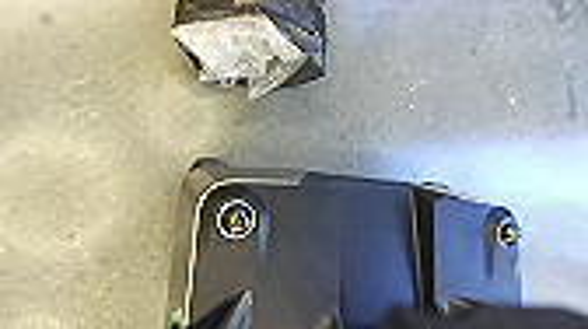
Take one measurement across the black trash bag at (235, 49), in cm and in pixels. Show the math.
Physical size ≈ 24.4 cm
Endpoints: (187, 49), (323, 49)
Size in the image = 323 − 187 = 136 px
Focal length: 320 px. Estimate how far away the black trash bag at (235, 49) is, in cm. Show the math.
Depth = focal length × physical size ÷ size in the image = 320 × 24.4 ÷ 136 = 57.4 cm
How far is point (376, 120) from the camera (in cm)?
88.9
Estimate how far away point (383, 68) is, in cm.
89.6
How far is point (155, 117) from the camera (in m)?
0.691
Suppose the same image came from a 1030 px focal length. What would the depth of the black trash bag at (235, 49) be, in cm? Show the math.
Depth = focal length × physical size ÷ size in the image = 1030 × 24.4 ÷ 136 = 184.8 cm
